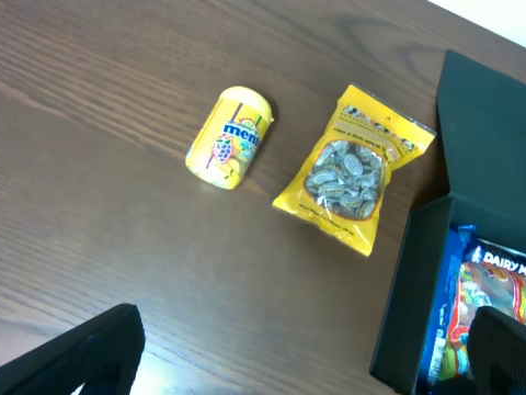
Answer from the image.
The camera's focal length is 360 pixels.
Suppose the photo fades out column by column, beginning on the right. Is the yellow snack packet at (374, 138) gone before the middle of the picture?
A: no B: yes
=> B
If you had to point to where the yellow snack packet at (374, 138) isn't, would you point left or right of centre?
A: right B: left
=> B
